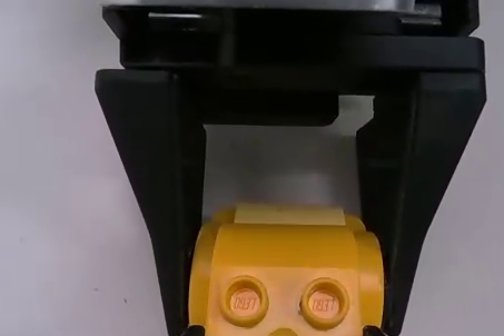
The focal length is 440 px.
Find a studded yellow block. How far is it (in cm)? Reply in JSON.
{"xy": [283, 307], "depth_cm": 9.0}
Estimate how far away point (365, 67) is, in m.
0.108
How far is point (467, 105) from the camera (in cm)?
11.0
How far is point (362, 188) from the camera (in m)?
0.161
